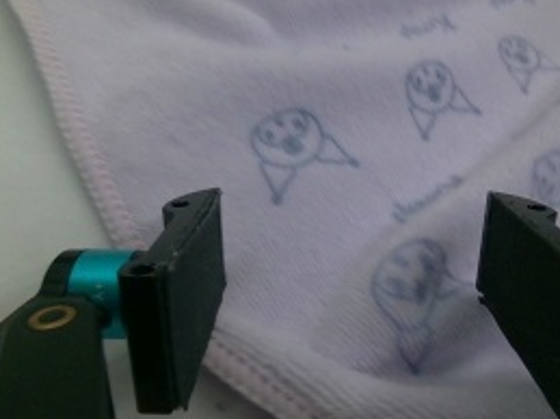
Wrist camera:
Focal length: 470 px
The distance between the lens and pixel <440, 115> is 0.143 m.
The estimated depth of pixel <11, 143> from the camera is 0.115 m.
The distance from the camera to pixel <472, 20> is 0.176 m.
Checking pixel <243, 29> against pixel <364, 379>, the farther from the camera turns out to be pixel <243, 29>.
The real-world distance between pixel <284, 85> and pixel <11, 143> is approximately 0.069 m.
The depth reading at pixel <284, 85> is 0.128 m.
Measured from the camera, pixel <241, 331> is 0.089 m away.
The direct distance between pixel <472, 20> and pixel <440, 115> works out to 0.061 m.
